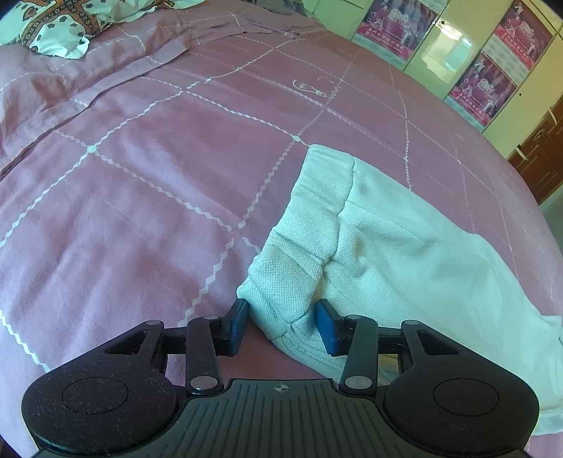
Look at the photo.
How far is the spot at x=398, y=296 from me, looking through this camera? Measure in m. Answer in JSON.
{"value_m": 0.165}
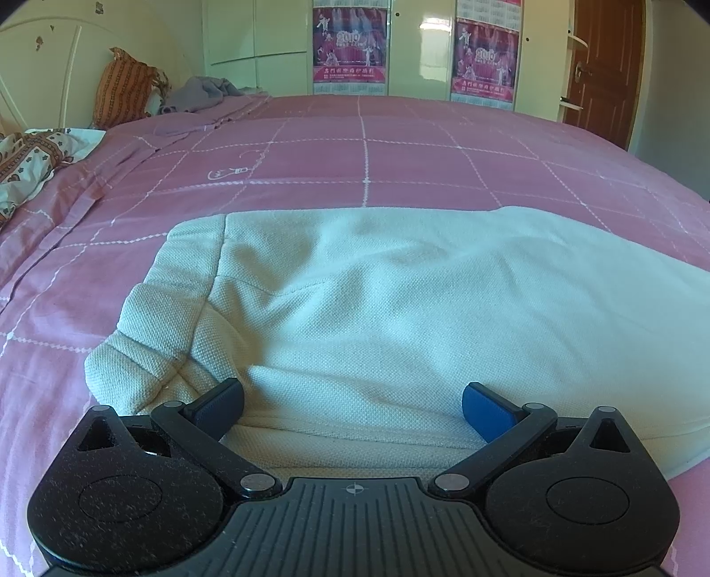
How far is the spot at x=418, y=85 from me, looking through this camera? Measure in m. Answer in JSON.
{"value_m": 1.500}
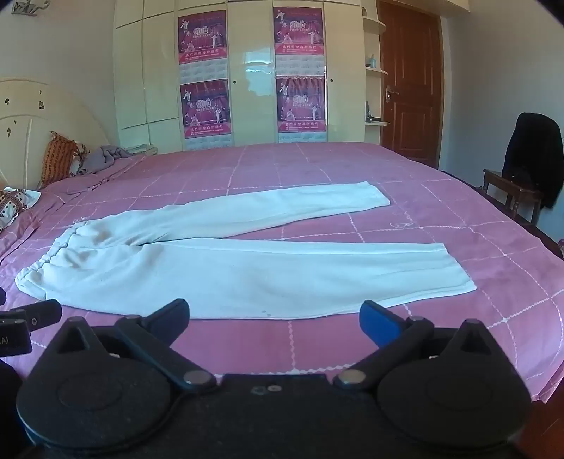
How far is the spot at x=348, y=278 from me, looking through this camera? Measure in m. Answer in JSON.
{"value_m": 0.366}
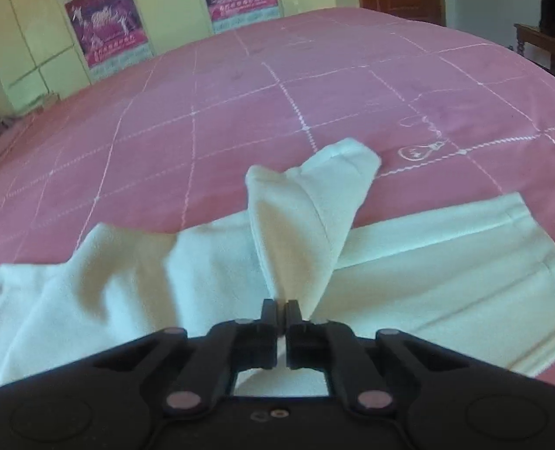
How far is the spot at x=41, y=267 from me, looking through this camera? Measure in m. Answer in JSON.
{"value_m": 0.309}
